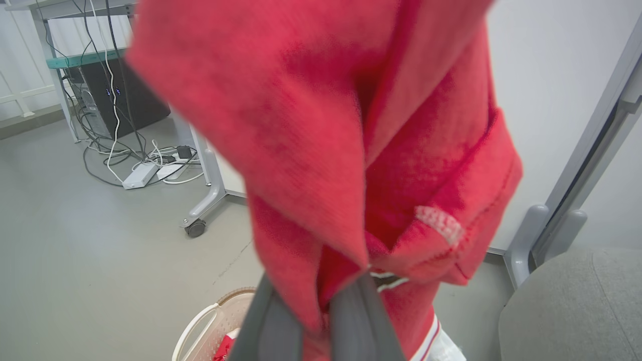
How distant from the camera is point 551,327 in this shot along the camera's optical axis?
0.986 ft

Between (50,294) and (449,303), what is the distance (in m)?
1.084

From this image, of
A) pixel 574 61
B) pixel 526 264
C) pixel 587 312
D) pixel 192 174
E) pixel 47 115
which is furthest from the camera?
pixel 47 115

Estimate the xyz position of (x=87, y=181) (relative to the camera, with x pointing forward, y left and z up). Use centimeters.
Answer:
(113.7, 111.5, -1.0)

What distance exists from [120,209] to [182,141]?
0.663 meters

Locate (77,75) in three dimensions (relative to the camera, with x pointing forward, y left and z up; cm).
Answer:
(124.2, 128.7, 55.5)

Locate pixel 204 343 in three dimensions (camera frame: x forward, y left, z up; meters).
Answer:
(0.440, 0.210, -0.302)

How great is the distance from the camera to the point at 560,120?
452 mm

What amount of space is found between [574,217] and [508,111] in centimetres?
30.3

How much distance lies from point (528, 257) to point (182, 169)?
1.382 m

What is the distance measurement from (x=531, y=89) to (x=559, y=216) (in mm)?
319

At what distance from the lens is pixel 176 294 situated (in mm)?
645

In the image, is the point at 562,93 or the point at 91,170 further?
the point at 91,170

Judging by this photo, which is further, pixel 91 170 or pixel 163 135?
pixel 163 135

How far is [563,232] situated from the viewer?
55.4cm

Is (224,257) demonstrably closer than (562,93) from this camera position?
No

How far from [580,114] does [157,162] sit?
4.976 ft

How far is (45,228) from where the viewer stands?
86.5 cm

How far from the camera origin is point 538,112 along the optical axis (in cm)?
46.0

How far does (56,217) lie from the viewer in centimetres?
92.0

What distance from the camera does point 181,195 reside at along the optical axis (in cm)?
102.4

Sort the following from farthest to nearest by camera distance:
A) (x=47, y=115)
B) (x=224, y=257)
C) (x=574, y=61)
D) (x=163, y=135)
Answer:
(x=47, y=115)
(x=163, y=135)
(x=224, y=257)
(x=574, y=61)

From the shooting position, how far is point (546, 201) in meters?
0.539
